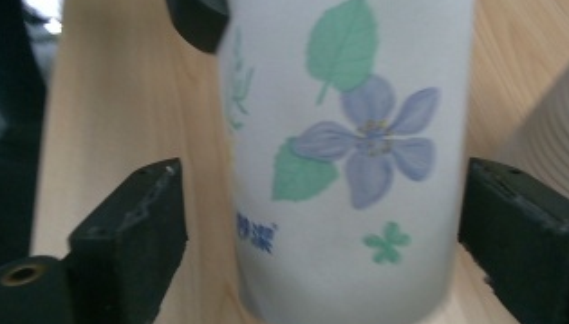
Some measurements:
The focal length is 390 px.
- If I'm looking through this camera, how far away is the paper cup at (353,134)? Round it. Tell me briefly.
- The range from the camera to the paper cup at (353,134) is 4 in.
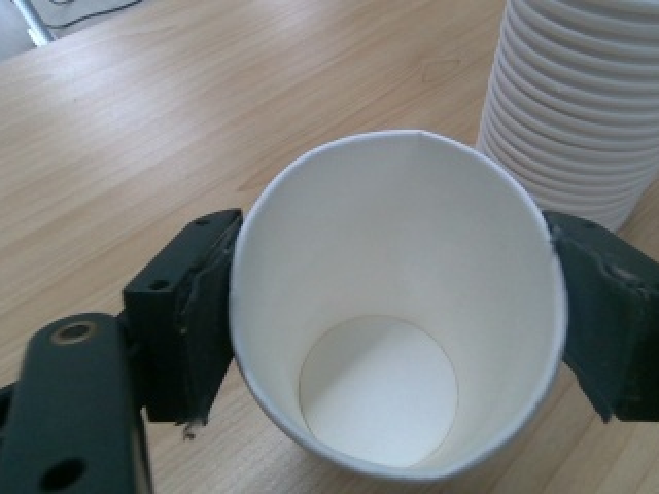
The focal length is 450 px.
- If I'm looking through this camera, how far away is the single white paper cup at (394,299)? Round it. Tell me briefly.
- The range from the camera to the single white paper cup at (394,299) is 6 in.
